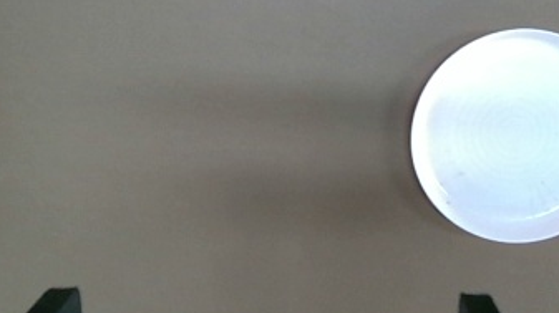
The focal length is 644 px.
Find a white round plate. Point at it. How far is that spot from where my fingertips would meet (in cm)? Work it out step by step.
Where the fingertips would meet: at (275, 308), depth: about 16.4 cm
White round plate: at (522, 134), depth: about 55.3 cm
Forward = object depth - fingertip depth = 55.3 - 16.4 = 38.9 cm
Right of the fingertips: about 18.7 cm
Down from the fingertips: about -0.8 cm
Straight-line distance = sqrt(forward^2 + right^2 + down^2) = sqrt(38.9^2 + 18.7^2 + (-0.8)^2) = 43.2 cm
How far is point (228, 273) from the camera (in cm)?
57.9
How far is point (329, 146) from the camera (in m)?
0.562
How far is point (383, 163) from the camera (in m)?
0.563
